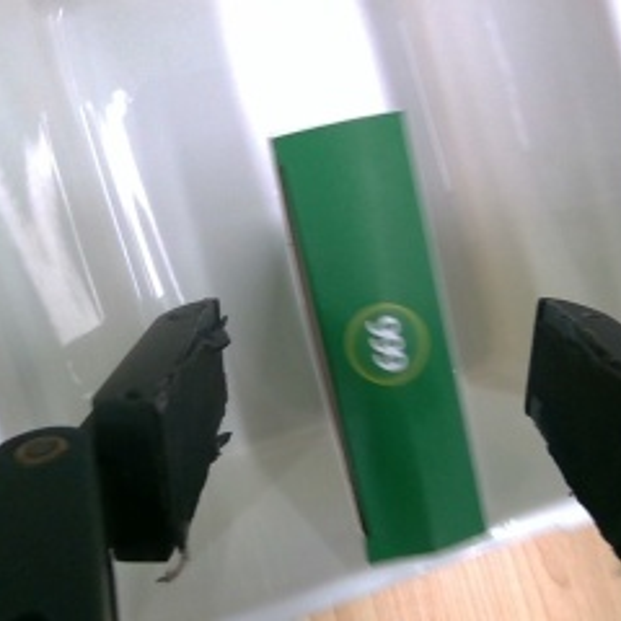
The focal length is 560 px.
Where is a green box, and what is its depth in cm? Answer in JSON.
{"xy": [348, 169], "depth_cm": 11.3}
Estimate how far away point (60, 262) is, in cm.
24.3
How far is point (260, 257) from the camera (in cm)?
25.2
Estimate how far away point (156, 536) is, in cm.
7.4
